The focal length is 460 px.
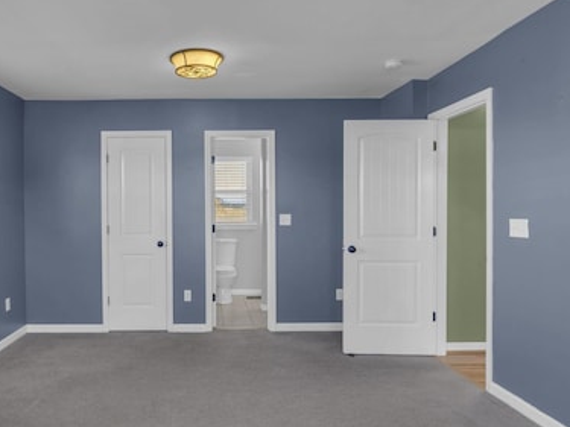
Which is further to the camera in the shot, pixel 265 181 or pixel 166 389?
pixel 265 181

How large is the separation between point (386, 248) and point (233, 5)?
245cm

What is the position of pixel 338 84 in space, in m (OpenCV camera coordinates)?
(0.46, -1.20, 4.34)

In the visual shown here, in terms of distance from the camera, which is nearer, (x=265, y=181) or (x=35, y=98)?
(x=35, y=98)

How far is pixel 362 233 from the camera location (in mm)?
4086

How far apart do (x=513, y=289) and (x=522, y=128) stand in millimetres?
1018

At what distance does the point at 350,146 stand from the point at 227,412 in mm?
2359

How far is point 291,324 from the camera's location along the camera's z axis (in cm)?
484

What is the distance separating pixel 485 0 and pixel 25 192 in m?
4.20

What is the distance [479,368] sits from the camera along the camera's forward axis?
3964mm

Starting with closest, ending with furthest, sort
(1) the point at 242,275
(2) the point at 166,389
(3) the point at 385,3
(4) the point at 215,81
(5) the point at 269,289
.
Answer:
1. (3) the point at 385,3
2. (2) the point at 166,389
3. (4) the point at 215,81
4. (5) the point at 269,289
5. (1) the point at 242,275

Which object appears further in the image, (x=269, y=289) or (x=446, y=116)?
(x=269, y=289)

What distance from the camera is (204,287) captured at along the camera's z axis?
15.4ft

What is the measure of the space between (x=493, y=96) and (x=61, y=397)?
11.7 feet

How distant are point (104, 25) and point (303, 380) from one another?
2825 mm

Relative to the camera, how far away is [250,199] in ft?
22.2

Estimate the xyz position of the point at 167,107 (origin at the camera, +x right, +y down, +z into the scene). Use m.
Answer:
(-1.23, -1.11, 4.59)

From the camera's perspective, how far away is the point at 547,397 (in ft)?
9.63

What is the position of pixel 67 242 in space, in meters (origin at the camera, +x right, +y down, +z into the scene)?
(-2.26, 0.30, 4.43)

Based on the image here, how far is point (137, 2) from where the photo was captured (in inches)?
94.2

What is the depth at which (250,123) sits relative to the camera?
4.74m

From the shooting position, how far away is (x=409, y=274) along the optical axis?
4.17 metres

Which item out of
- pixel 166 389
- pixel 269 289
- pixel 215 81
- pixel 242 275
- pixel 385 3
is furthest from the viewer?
pixel 242 275
